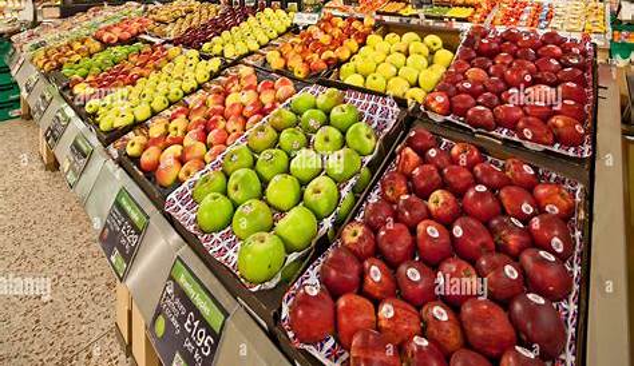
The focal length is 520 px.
How wide does the hand have to open to take the dark red apple at [487, 327], in mm?
85
will need to grip the pile of red apples at [518, 86], how wide is it
Use mm.
324
the green apple at [261, 257], width
Use mm.
87
From this vantage point, how far off is the box with green apples at [282, 182], in mm?
988
Which is the more distant of the price tag at [123, 231] and the green apple at [261, 257]?
price tag
